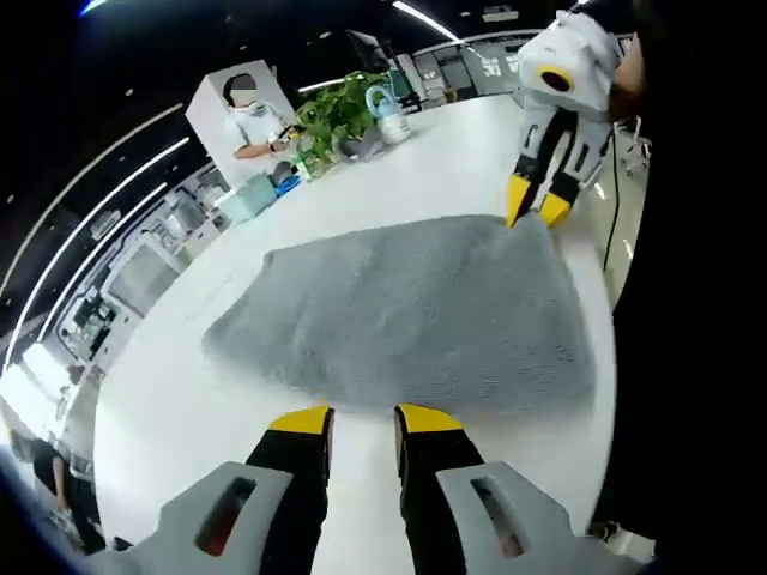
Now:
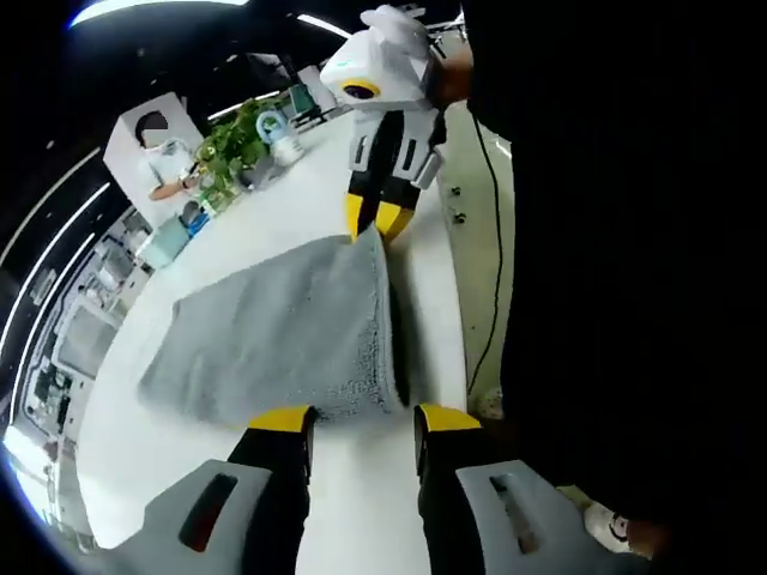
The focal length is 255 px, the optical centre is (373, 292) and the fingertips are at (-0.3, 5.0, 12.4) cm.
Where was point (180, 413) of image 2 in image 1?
[262, 373]
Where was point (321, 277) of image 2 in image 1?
[483, 252]
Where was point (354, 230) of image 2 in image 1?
[512, 213]
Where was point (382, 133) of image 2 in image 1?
[552, 127]
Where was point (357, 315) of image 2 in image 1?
[530, 299]
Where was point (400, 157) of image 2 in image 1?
[573, 157]
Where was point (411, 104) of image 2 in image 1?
[592, 112]
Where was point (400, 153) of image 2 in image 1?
[573, 154]
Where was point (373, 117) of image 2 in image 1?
[545, 109]
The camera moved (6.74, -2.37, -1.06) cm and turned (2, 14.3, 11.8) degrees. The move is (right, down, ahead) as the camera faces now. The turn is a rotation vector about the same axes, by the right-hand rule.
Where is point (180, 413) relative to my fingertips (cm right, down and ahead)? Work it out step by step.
In image 1: (262, 373)
Lens distortion: too large to triangulate
Depth ≈ 17.5 cm
Right of the camera ≈ -19.0 cm
Down from the camera ≈ 12.0 cm
Offset = (right, down, depth) - fingertips = (-19.0, 12.0, 17.5) - (-0.3, 5.0, 12.4) = (-18.7, 7.0, 5.1) cm
Between the fingers? no
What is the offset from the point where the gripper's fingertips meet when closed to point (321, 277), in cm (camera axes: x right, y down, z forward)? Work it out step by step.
In image 1: (483, 252)
Lens distortion: small
Corrected for the turn = (483, 252) rotated by (-2, -14.3, -11.8) degrees = (405, 250)
Shift in x = 405 - 321 = 84 px
Pixels from centre = 405 - 373 = 32 px
Depth = (focal length · move right - pixels from centre · move ahead) / shift = (255 · 6.74 - 32 · (-1.06)) / 84 = (1718.7 - (-33.92)) / 84 = 1752.62 / 84 = 20.9 cm
Right of the camera = (x - centre x) · depth / focal length = (321 - 373) · 20.9 / 255 = -4.3 cm
Down from the camera = (y - centre y) · depth / focal length = (277 - 292) · 20.9 / 255 = -1.2 cm
Offset = (right, down, depth) - fingertips = (-4.3, -1.2, 20.9) - (-0.3, 5.0, 12.4) = (-4.0, -6.2, 8.5) cm
Between the fingers? no
